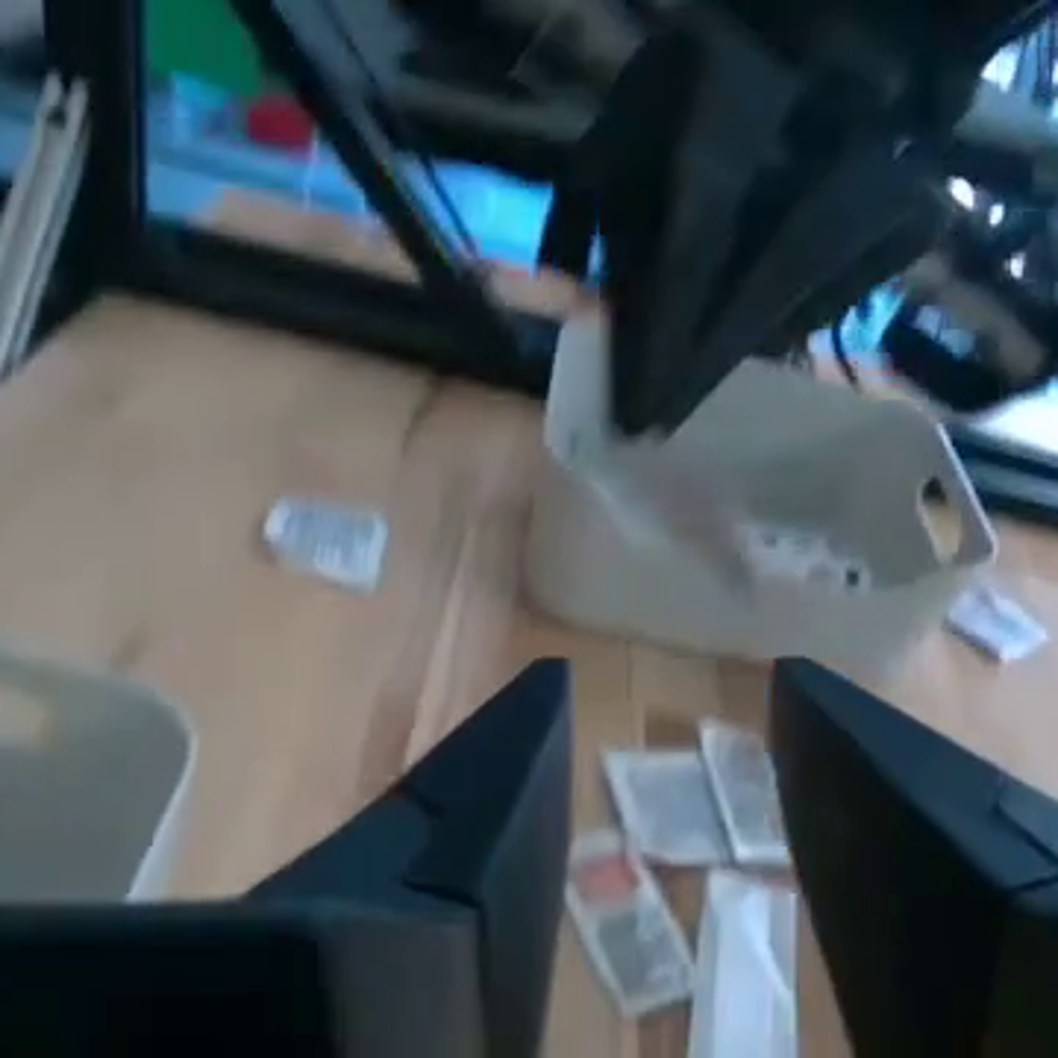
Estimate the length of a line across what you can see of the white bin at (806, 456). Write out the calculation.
Real size: about 18.7 cm
Edge pixels: (551, 463), (990, 560)
Size in the image = sqrt((990 - 551)^2 + (560 - 463)^2) = 450 px
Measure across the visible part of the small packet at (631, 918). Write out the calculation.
Real size: about 3.1 cm
Edge pixels: (582, 943), (663, 902)
Size in the image = sqrt((663 - 582)^2 + (943 - 902)^2) = 91 px
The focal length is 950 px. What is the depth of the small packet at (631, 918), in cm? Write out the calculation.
Distance from the camera = focal length * real size / size in the image = 950 * 3.1 / 91 = 32.4 cm
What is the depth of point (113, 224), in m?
0.503
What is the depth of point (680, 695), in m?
0.397
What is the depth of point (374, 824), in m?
0.067
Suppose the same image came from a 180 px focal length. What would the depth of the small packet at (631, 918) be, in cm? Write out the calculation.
Distance from the camera = focal length * real size / size in the image = 180 * 3.1 / 91 = 6.1 cm
